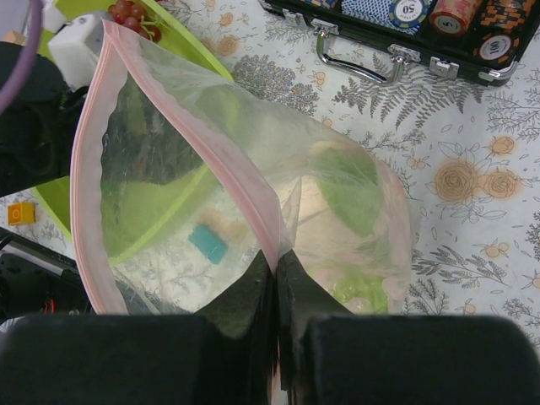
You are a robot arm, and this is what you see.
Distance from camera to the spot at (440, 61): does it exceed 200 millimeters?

Yep.

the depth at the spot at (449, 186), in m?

0.371

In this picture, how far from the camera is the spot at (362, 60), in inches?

16.6

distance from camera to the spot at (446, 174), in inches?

14.7

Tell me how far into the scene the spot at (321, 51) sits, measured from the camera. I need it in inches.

16.6

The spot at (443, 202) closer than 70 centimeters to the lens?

Yep.

